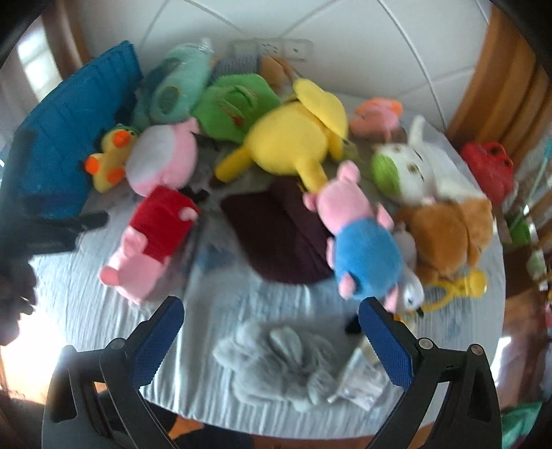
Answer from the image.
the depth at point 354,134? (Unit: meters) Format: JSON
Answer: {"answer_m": 0.42}
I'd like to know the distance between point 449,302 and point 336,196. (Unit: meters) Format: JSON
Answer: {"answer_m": 0.30}
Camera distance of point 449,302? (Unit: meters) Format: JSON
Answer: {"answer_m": 0.28}
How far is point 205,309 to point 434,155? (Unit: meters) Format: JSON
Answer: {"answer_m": 0.50}
